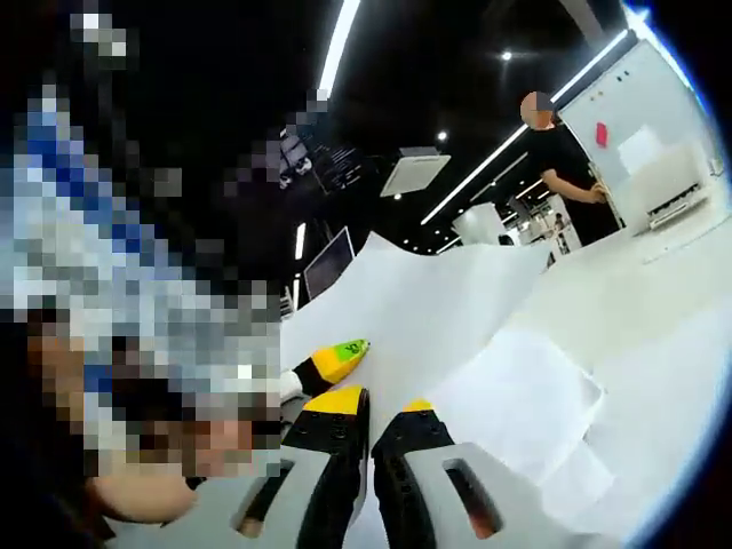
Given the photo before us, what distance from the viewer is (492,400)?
19.4 cm

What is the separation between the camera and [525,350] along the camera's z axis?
0.863 ft

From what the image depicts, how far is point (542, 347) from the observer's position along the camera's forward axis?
0.239 metres

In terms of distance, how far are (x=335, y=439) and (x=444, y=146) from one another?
3908mm

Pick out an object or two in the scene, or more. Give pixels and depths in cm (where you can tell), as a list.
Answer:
- white table (658, 286)
- monitor (329, 261): 75.4 cm
- person (563, 160)
- papers (434, 309)
- whiteboard (652, 103)

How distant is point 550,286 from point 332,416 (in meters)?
0.664

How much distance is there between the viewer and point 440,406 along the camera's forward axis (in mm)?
239

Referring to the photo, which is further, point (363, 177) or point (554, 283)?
point (363, 177)

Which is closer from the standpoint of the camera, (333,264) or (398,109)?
(333,264)

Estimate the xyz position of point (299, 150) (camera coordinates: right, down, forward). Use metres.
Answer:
(-0.231, -0.434, 0.714)

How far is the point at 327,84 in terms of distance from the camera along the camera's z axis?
4.579 feet

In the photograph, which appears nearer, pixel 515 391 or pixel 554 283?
pixel 515 391

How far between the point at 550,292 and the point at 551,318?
20.8 cm

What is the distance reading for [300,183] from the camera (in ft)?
2.432

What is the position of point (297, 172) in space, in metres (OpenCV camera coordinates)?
(-0.233, -0.357, 0.733)

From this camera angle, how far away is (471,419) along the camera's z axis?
18.2 centimetres

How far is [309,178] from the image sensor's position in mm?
730
